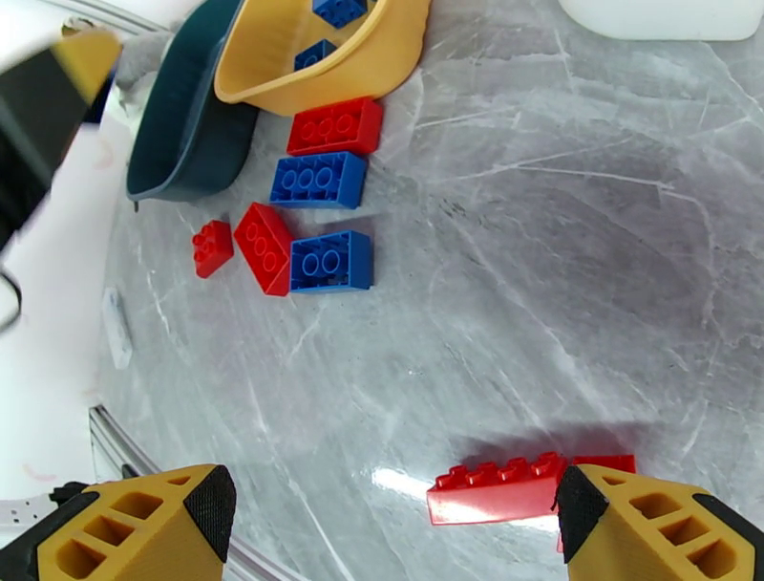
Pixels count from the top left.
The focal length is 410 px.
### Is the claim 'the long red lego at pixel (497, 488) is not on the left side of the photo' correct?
Yes.

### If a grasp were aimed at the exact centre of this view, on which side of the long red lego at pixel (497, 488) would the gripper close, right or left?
Left.

